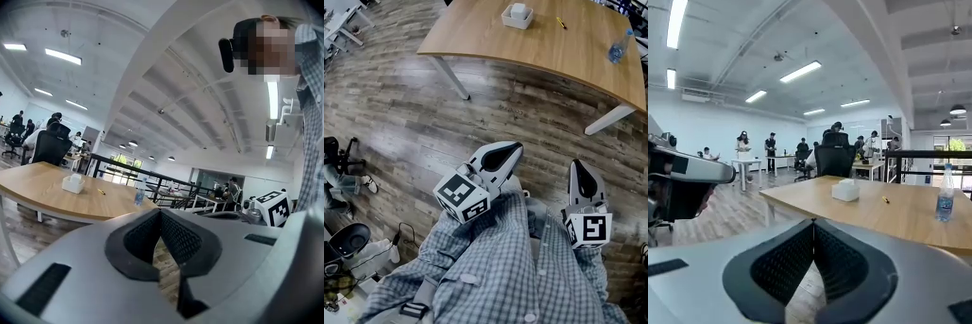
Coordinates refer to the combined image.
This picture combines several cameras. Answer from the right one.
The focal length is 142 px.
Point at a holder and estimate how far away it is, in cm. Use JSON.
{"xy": [845, 189], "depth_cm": 74.5}
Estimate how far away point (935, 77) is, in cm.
368.8
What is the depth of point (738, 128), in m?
5.668
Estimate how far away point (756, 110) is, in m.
5.915
